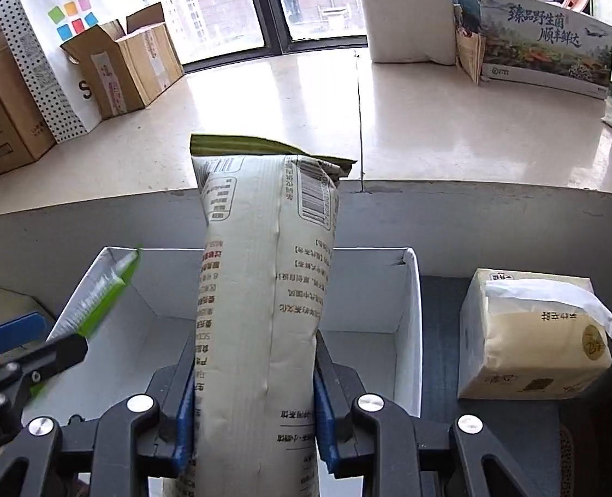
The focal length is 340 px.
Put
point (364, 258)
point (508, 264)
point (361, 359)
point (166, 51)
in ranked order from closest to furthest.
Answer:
point (364, 258) < point (361, 359) < point (508, 264) < point (166, 51)

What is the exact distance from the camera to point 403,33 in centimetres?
48.2

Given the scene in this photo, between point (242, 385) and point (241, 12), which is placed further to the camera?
point (241, 12)

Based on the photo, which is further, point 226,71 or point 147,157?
point 226,71

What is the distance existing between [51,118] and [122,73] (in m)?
0.200

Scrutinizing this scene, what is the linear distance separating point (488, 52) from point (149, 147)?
1.806 feet

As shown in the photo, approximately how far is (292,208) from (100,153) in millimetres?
512

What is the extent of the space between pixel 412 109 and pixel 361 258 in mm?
243

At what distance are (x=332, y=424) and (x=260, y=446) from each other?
0.065 ft

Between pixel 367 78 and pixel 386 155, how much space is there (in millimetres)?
244

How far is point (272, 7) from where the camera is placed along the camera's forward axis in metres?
0.618

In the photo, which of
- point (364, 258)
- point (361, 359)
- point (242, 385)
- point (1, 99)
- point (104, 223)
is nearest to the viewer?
point (242, 385)

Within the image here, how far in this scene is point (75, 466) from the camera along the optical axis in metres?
0.052

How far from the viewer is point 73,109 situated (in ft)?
1.734

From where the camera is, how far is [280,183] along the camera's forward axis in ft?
0.322

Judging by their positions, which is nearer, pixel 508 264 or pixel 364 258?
pixel 364 258

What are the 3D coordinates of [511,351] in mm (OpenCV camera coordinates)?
(157, 74, 209)

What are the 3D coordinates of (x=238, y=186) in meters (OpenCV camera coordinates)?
(-0.020, -0.018, 0.097)

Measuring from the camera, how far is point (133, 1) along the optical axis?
0.613 metres

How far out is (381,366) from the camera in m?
0.291

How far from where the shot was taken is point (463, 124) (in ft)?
1.129

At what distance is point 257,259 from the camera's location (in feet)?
0.293

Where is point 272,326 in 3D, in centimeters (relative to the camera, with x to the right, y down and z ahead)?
(-0.8, 2.0, 8.5)
